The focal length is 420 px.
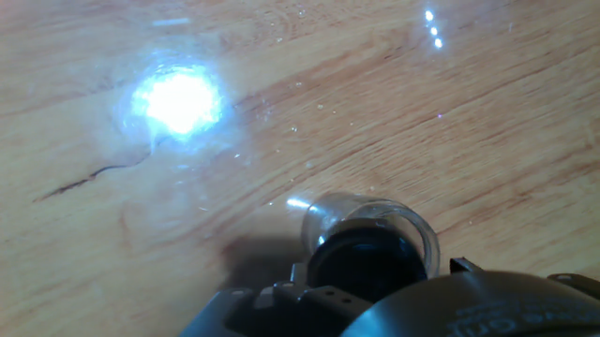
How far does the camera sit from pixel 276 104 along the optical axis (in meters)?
0.330

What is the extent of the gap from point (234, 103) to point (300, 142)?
0.059 m

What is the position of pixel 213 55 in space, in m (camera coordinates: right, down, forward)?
(-0.070, -0.086, 0.319)

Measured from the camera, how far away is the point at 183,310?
31.4cm

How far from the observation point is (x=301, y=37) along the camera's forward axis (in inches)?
13.16

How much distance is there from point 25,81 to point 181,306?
0.627ft

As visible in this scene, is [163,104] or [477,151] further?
[477,151]

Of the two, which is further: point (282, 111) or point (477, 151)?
point (477, 151)

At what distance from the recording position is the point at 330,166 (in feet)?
1.115

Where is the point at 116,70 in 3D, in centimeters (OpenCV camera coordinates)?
(-13.5, -7.1, 30.4)

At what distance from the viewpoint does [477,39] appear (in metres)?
0.369

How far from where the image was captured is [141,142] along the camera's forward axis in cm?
30.8

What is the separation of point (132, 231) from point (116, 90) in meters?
0.102

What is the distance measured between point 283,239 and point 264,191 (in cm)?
4.0

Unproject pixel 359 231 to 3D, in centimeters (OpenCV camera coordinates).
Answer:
(2.6, 2.9, 20.2)

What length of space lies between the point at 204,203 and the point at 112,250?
0.071 meters

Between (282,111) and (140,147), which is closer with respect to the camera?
(140,147)

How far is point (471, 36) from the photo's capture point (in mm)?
368

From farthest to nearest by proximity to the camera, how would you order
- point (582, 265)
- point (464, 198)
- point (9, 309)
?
point (582, 265) → point (464, 198) → point (9, 309)

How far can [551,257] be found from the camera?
388mm

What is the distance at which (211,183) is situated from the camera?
0.319 metres

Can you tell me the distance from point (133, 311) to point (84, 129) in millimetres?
134

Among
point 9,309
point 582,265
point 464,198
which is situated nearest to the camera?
point 9,309
